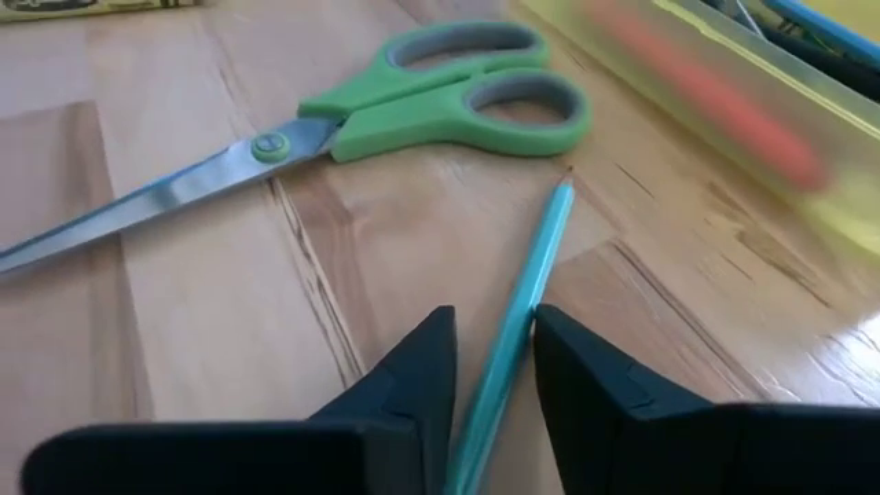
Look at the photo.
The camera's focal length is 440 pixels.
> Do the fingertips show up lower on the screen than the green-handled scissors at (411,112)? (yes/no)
yes
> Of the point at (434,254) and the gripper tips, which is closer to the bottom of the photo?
the gripper tips
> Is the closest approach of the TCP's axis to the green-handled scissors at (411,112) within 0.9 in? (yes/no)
no
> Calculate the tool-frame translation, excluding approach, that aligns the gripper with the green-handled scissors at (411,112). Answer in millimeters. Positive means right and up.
(-22, 47)
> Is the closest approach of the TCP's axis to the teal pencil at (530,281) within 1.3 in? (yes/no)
yes
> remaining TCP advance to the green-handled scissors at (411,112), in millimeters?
50
